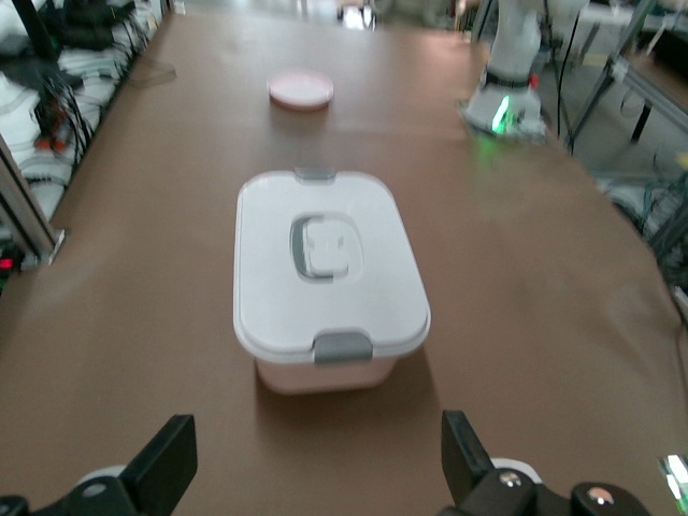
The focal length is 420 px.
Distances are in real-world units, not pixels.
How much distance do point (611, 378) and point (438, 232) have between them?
15.26 inches

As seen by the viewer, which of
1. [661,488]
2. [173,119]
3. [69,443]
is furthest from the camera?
[173,119]

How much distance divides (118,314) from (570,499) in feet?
2.200

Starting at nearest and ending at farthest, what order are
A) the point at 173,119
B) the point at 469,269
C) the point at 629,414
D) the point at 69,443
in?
the point at 69,443, the point at 629,414, the point at 469,269, the point at 173,119

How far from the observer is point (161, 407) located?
548 millimetres

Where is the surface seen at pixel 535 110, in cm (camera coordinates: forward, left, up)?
(112.6, -51.3, 41.5)

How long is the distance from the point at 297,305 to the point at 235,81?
0.931m

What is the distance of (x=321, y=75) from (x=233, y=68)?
26.8 centimetres

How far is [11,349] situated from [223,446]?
1.099 ft

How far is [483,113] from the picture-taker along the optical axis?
1130mm

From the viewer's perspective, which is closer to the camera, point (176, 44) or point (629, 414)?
point (629, 414)

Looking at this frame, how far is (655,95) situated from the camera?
1.553 meters

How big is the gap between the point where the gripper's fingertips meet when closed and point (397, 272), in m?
0.401

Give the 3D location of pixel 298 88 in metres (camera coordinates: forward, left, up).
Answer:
(1.138, 0.134, 0.477)

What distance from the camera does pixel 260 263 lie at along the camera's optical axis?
0.535 metres

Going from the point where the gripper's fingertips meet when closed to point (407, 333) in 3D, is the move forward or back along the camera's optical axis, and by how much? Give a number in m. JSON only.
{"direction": "forward", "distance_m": 0.326}

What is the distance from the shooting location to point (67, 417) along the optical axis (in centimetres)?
52.6

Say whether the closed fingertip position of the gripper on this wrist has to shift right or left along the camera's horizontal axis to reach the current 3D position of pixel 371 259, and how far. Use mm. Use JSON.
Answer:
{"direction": "right", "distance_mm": 43}

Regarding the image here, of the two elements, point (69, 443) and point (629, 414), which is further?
point (629, 414)

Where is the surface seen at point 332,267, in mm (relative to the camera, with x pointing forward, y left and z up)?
(547, 19, -6)

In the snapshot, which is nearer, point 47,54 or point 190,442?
point 190,442

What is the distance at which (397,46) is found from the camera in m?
1.497

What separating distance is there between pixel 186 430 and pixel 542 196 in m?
0.996

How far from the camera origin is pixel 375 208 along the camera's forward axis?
63.6cm

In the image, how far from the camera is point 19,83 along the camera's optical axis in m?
0.943

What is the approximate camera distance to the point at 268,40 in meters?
1.414

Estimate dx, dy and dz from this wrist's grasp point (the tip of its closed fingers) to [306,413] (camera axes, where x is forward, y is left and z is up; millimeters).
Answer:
(401, 45, -142)
